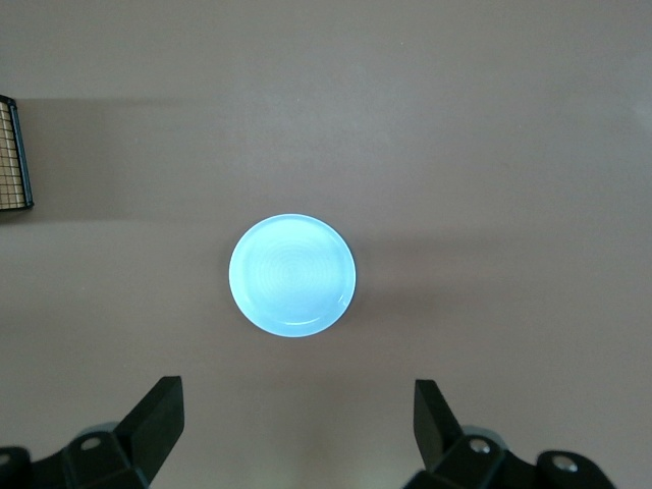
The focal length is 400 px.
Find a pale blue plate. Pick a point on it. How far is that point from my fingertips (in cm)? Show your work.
Where the fingertips would meet: pixel (302, 389), depth ≈ 16.4 cm
Pale blue plate: pixel (292, 267), depth ≈ 58.9 cm
Ahead = object depth − fingertip depth = 58.9 − 16.4 = 42.5 cm
Right of the fingertips ≈ -4.2 cm
Down from the fingertips ≈ -2.8 cm
Straight-line distance = √(ahead² + right² + down²) = √(42.5² + (-4.2)² + (-2.8)²) = 42.8 cm
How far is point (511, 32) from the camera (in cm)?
52.7
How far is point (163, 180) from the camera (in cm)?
57.6
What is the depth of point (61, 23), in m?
0.54
